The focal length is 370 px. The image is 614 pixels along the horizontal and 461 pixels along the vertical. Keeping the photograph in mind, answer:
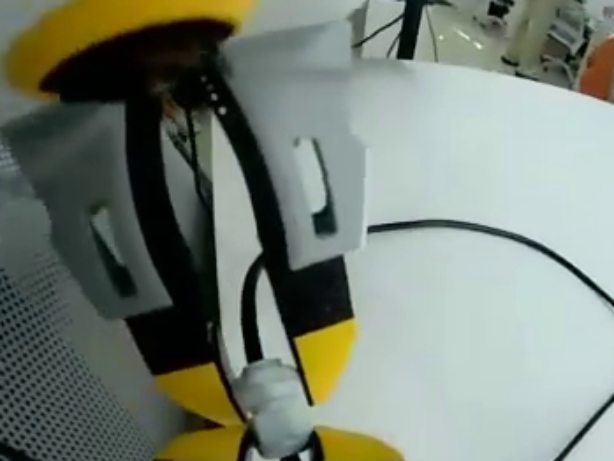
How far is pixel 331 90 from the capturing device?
0.282ft

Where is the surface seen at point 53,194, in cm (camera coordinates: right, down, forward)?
(-6.2, -1.0, 7.7)

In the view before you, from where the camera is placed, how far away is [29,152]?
0.226 feet

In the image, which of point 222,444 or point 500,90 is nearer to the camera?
point 222,444

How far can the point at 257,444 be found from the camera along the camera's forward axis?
102mm

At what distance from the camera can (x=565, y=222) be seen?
0.35 meters

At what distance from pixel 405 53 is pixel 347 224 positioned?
67.9 centimetres

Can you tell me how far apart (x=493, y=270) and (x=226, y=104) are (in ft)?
0.95

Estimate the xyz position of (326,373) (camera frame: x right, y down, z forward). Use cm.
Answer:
(0.7, 4.8, 11.9)

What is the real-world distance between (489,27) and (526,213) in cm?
425.5

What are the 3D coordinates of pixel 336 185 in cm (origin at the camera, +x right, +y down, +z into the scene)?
(0.8, -1.2, 9.8)

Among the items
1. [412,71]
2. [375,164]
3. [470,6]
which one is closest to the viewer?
[375,164]

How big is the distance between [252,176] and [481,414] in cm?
23.0

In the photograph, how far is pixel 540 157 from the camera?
434mm

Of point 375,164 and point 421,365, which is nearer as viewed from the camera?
point 421,365

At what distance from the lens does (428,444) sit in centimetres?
20.2

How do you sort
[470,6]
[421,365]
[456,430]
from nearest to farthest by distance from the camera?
[456,430] → [421,365] → [470,6]

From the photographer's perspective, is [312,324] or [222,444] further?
[312,324]

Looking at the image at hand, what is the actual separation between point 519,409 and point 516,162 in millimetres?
310

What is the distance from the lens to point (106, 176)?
0.259 feet

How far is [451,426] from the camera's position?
8.26 inches

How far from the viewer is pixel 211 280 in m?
0.28

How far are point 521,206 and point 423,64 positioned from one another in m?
0.34
